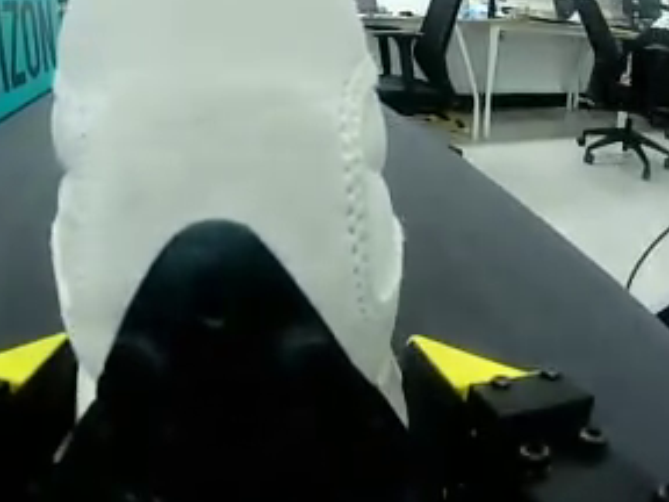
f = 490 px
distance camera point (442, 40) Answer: Depth: 6.7ft.
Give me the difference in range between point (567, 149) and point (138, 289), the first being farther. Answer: 8.9ft behind.
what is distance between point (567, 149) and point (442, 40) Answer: They're about 4.2ft apart.
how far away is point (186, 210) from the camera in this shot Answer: Looks like 0.2ft.
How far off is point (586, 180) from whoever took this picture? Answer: Approximately 7.8ft.
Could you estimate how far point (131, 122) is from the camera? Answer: Its depth is about 0.2ft.
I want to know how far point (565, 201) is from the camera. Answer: Around 7.0ft.
